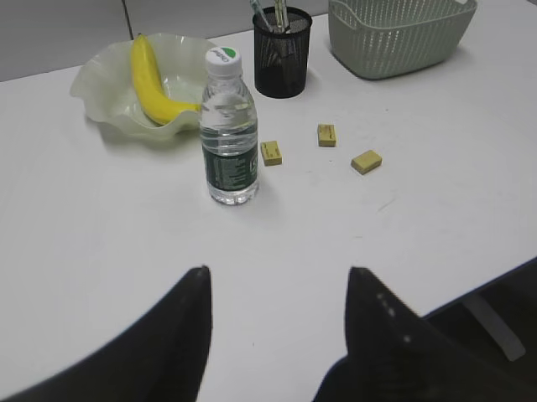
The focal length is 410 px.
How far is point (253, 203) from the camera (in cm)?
46.1
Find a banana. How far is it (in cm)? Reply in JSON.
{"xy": [161, 109], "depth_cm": 52.4}
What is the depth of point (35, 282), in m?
0.39
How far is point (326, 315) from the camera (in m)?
0.37
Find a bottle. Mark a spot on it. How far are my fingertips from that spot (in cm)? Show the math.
Where the fingertips would meet: pixel (278, 307), depth ≈ 12.0 cm
Bottle: pixel (228, 116), depth ≈ 36.8 cm
Forward = object depth - fingertip depth = 36.8 - 12.0 = 24.8 cm
Right of the fingertips ≈ -3.9 cm
Down from the fingertips ≈ -9.7 cm
Straight-line distance = sqrt(forward^2 + right^2 + down^2) = sqrt(24.8^2 + (-3.9)^2 + (-9.7)^2) = 26.9 cm
